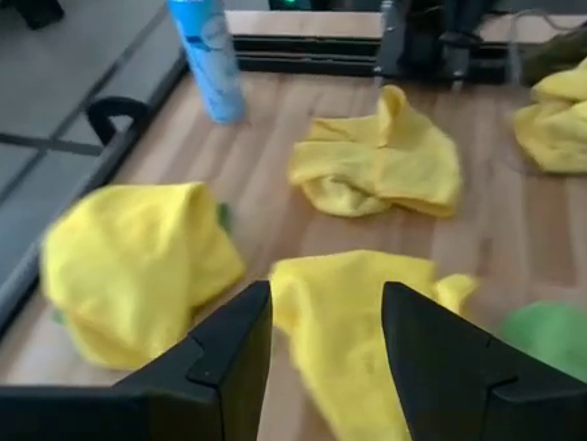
In camera coordinates, the point at column 114, row 128 has a depth of 63.8 centimeters.
From the viewpoint of this photo, the point at column 66, row 40 is 278.8 centimeters away.
Along the camera's viewing axis, the point at column 533, row 209 is 45.4 centimeters out.
Comparing the point at column 383, row 29 with the point at column 15, row 176, the object at greater depth is the point at column 15, row 176.
Looking through the camera, the point at column 578, row 17 is about 64.6 centimeters away.
